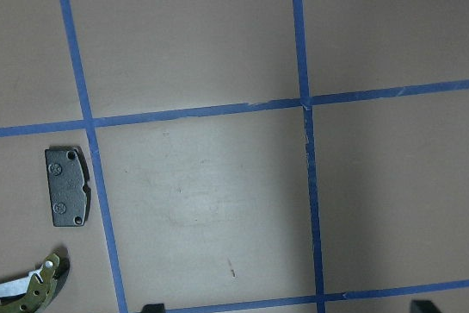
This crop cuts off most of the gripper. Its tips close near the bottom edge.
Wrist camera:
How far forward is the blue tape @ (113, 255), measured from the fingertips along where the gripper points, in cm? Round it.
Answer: ~30 centimeters
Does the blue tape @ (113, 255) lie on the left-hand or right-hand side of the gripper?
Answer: left
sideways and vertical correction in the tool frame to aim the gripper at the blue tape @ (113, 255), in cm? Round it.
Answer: left: 18 centimeters, down: 8 centimeters
